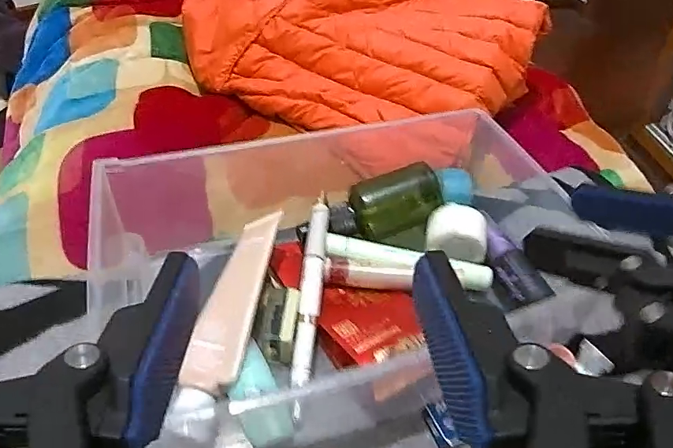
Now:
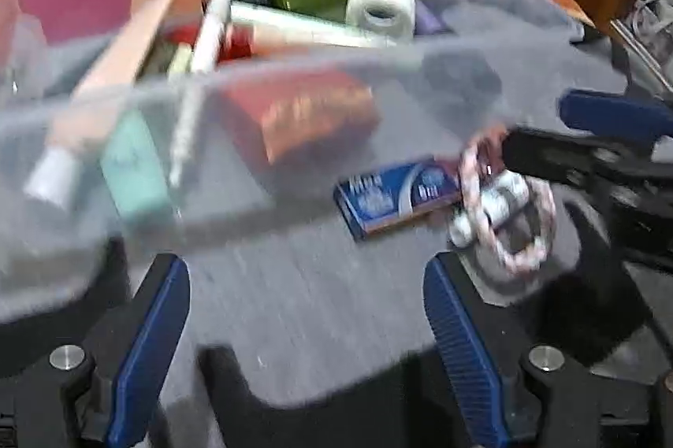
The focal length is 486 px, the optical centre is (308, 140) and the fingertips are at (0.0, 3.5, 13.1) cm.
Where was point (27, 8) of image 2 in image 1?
[128, 224]
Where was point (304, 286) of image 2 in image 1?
out of view
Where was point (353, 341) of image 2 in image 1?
out of view
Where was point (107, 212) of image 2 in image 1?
[238, 436]
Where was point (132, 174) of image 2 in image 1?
[257, 404]
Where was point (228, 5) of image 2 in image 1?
[324, 240]
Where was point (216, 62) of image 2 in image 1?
[320, 303]
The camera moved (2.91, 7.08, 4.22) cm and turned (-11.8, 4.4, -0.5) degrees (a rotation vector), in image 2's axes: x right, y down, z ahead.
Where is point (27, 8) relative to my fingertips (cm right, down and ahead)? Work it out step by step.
Match in image 1: (128, 224)
Lens distortion: too large to triangulate
Estimated depth: about 24.0 cm
Right of the camera: about -16.4 cm
Down from the camera: about -7.7 cm
From the fingertips = (right, down, depth) - fingertips = (-16.4, -7.7, 24.0) - (0.0, 3.5, 13.1) = (-16.4, -11.2, 10.9) cm
Is that point where the fingertips would close? no
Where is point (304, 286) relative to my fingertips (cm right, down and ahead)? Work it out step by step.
Match in image 1: out of view, so can't triangulate
Estimated depth: about 17.2 cm
Right of the camera: about -0.2 cm
Down from the camera: about 5.4 cm
From the fingertips = (right, down, depth) - fingertips = (-0.2, 5.4, 17.2) - (0.0, 3.5, 13.1) = (-0.2, 1.9, 4.1) cm
Is that point where the fingertips would close? no
